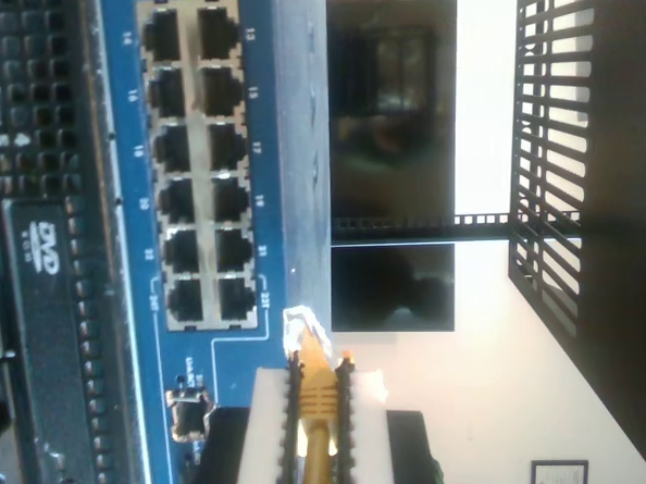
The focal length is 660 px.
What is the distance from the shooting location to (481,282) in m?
2.788

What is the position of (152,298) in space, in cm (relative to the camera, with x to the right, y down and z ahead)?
(-4.8, 1.6, 18.7)

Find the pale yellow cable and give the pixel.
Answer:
(318,418)

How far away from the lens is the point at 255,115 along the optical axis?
17.5 cm

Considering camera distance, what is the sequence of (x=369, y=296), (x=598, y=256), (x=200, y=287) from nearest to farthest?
(x=200, y=287) → (x=598, y=256) → (x=369, y=296)

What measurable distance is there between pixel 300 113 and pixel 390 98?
218.4 centimetres

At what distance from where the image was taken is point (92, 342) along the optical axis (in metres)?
0.180

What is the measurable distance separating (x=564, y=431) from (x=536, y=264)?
291.0 cm

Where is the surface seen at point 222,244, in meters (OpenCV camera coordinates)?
(-0.028, 0.001, 0.184)

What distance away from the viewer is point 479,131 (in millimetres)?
2518

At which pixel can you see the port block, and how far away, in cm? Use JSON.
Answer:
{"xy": [198, 166], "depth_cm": 17.8}

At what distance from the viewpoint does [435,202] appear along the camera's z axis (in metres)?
2.472

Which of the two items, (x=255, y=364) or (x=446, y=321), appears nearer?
(x=255, y=364)

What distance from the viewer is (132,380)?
0.616 ft

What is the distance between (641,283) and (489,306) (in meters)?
2.591

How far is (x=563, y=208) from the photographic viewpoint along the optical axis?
43.3cm

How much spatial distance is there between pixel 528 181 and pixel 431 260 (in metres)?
2.144

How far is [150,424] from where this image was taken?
0.196 m

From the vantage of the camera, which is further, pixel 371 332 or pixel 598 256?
pixel 371 332
